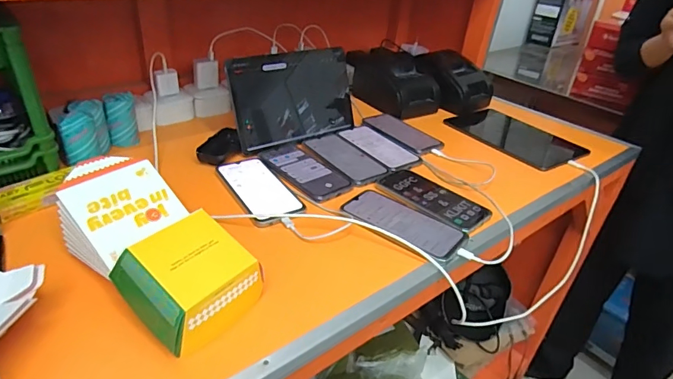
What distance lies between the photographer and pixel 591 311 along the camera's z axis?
1219 mm

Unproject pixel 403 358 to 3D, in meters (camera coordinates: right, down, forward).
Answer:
(0.158, 0.396, 1.027)

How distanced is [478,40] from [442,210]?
63.1 cm

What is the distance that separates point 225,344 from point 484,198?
1.403 feet

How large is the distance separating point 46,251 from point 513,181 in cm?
68.6

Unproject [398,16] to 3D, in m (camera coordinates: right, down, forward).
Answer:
(0.177, -0.496, 1.236)

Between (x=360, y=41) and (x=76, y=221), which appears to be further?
(x=360, y=41)

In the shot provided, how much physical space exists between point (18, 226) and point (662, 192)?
1.174 meters

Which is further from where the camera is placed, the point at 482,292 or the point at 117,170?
the point at 482,292

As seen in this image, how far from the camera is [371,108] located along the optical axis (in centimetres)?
98.8

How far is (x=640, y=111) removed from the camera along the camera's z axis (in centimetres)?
101.5

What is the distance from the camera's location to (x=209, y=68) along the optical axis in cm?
87.8

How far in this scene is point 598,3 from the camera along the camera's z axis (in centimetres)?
173.8

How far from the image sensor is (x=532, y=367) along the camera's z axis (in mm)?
1304

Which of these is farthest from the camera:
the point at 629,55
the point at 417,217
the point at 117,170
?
the point at 629,55

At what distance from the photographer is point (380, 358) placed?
102.5 centimetres

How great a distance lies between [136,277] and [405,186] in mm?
423

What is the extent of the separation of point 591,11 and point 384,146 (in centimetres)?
146.4

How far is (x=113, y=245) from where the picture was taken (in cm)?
44.6

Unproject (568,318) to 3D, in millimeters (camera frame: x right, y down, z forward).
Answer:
(639, 355, 1210)

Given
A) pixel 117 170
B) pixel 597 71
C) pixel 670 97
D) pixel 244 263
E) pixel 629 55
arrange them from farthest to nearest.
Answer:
pixel 597 71, pixel 629 55, pixel 670 97, pixel 117 170, pixel 244 263

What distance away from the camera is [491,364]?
1.135 meters

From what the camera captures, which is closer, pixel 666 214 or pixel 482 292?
pixel 666 214
